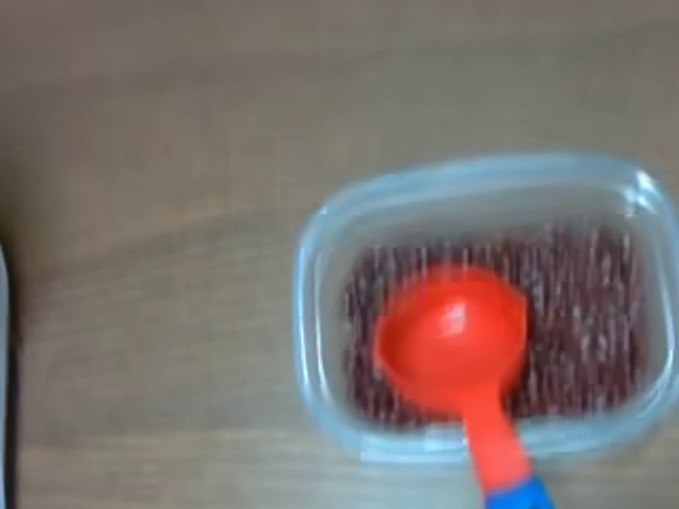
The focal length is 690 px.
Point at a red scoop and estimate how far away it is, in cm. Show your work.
Position in the image: (450, 344)
Opposite edges: (391, 381), (514, 380)
Size in the image = √((514 − 391)² + (381 − 380)²) = 123 px
Actual size ≈ 5.1 cm
Depth = focal length × actual size / size in the image = 690 × 5.1 / 123 = 28.6 cm
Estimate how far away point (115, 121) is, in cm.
39.6
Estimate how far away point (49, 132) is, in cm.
40.1
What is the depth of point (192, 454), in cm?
35.6
